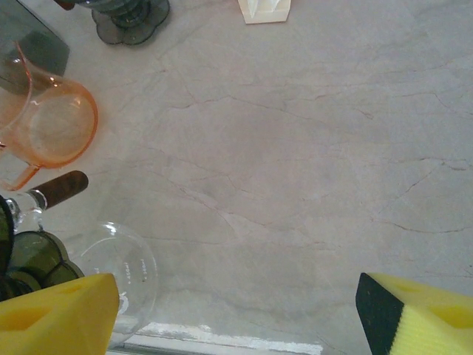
Would you be wrong to say the olive dripper @ <26, 259> is in neither the centre nor the left of the picture?
=> Yes.
If this image were a map with north pointing up, which of the wooden handle @ <63, 186> or the olive dripper @ <26, 259> would lie further north?
=> The wooden handle.
If the gripper's shell got scuffed by the wooden handle @ <63, 186>, which side, right or left in the camera's view, would the scuff most likely be on?
=> Left.
Reading the picture as a north-up map, is the olive dripper @ <26, 259> further south than the wooden handle @ <63, 186>?
=> Yes.
